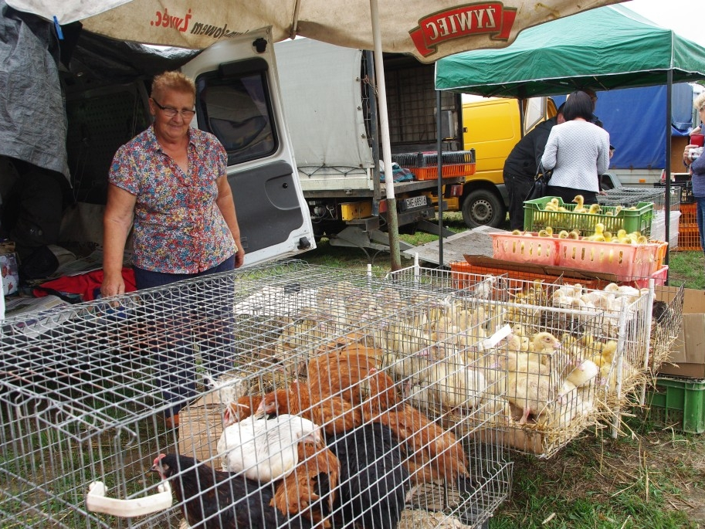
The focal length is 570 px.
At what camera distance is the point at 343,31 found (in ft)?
14.3

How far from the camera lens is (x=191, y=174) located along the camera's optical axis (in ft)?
9.72

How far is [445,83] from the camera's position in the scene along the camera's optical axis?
21.7 ft

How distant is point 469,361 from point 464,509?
1.98 ft

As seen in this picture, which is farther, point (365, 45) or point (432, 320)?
point (365, 45)

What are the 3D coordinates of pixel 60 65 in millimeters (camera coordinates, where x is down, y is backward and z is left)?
(-1158, -3334, 1697)

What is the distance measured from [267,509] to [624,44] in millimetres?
5504

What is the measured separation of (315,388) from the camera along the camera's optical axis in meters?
2.05

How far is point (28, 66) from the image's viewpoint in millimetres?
2753

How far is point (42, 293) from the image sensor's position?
13.4 feet

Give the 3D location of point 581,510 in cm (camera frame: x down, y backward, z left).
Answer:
(118, -275, -109)

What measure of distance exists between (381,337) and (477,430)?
2.35 feet

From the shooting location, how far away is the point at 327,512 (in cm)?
188

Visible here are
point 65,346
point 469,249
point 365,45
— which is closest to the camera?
point 65,346

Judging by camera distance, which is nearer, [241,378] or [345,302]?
[241,378]

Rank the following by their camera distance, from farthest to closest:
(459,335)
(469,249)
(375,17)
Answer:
(469,249) > (375,17) > (459,335)

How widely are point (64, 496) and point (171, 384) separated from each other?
957 millimetres

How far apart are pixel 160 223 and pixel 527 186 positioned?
5178 mm

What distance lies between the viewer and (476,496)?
2412mm

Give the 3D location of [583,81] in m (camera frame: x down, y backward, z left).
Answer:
(-2.54, -7.98, -3.20)

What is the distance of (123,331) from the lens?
2069mm

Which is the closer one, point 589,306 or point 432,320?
point 432,320

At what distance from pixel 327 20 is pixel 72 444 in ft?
10.7
